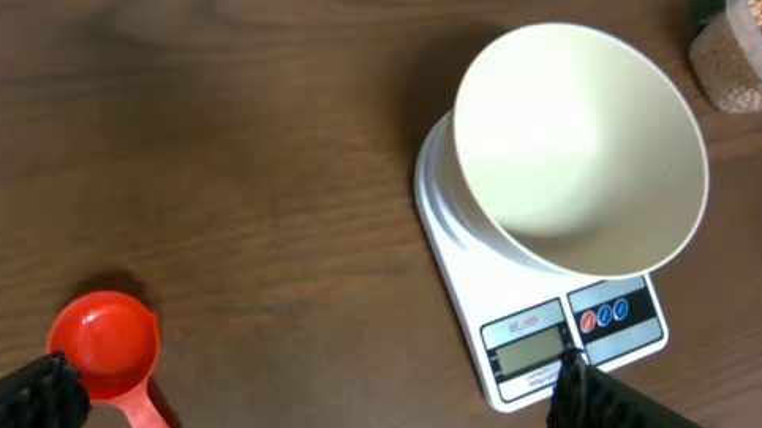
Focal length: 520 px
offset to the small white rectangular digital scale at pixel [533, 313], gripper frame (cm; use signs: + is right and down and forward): (+14.9, +15.3, +22.2)
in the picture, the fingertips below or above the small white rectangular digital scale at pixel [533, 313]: below
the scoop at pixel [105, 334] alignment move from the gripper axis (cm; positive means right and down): (-13.7, +14.1)
